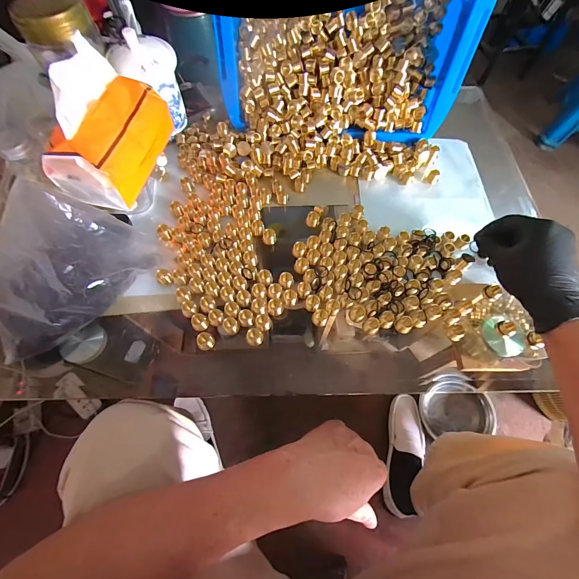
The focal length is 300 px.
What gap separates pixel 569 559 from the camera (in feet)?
0.906

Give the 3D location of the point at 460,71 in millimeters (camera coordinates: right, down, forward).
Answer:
(248, -316, 429)

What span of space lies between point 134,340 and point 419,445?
797 millimetres

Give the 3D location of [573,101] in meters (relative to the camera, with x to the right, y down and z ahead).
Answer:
(1.083, -0.717, 1.127)

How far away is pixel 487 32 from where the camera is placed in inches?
58.92

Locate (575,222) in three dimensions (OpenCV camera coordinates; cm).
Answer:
(106.6, -25.1, 110.3)

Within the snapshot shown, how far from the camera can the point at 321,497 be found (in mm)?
258

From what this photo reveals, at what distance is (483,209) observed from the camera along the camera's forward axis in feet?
1.549

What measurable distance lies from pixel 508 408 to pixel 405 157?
740 millimetres

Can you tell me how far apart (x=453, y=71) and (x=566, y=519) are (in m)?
0.558

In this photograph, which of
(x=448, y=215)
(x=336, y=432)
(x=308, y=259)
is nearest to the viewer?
(x=336, y=432)

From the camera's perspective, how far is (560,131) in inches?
46.16

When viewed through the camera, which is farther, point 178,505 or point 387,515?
point 387,515

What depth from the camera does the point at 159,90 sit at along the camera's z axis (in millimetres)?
437

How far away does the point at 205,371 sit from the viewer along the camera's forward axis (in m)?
0.874

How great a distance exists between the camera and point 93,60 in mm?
332

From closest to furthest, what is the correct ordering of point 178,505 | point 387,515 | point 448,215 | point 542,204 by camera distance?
point 178,505
point 448,215
point 387,515
point 542,204

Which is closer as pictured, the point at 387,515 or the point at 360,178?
the point at 360,178

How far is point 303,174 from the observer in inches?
18.88

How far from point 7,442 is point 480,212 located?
1130mm

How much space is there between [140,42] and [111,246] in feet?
1.039

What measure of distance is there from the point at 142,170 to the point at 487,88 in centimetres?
184.9

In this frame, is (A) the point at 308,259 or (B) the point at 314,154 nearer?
(A) the point at 308,259
